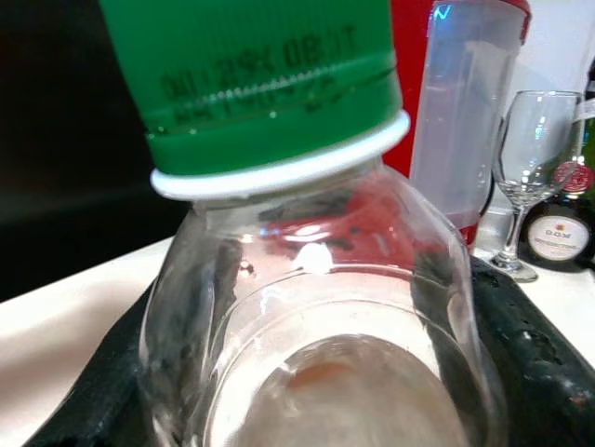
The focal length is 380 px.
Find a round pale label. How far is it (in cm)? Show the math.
Pixel: (559, 237)
Edges: (558, 216), (558, 260)
Apparent size = 260 - 216 = 44 px
Physical size ≈ 5.2 cm
Depth = focal length · physical size / apparent size = 380 · 5.2 / 44 = 44.9 cm
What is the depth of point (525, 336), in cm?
6.2
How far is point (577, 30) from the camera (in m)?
0.459
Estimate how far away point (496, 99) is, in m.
0.379
